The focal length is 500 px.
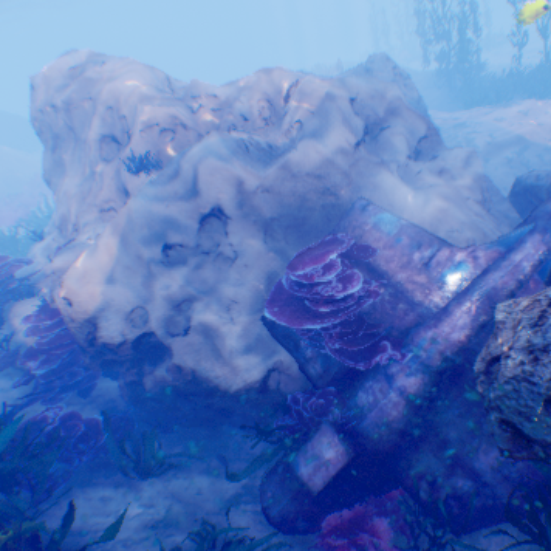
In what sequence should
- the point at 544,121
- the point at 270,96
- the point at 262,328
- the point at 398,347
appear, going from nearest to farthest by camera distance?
the point at 398,347, the point at 262,328, the point at 270,96, the point at 544,121

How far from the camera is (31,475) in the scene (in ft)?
24.2

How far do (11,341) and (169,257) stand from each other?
4235mm

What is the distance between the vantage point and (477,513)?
5751 mm

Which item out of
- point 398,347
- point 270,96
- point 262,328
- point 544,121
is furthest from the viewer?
point 544,121

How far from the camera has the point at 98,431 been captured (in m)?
8.12

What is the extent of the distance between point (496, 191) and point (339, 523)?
7445mm

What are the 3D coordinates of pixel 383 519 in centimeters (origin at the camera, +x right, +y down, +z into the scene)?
(136, 306, 588)

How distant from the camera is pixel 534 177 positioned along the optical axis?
9.26m

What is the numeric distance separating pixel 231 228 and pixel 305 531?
4950 millimetres

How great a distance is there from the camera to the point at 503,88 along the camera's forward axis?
22.7 meters

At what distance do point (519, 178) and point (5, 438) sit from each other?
9.85 metres

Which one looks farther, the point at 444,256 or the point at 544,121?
the point at 544,121

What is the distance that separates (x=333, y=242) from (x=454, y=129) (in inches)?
464

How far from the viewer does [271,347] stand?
25.7 feet

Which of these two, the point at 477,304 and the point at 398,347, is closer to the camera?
the point at 477,304

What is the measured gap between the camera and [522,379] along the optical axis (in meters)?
3.92

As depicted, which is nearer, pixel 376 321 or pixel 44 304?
pixel 376 321

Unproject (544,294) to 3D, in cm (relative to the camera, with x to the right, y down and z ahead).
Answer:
(256, 19, 441)

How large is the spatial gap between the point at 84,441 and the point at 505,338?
21.8 ft

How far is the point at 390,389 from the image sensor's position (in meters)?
6.28

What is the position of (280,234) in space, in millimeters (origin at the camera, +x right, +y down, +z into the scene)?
(154, -696, 8900)

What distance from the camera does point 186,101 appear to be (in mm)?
11888
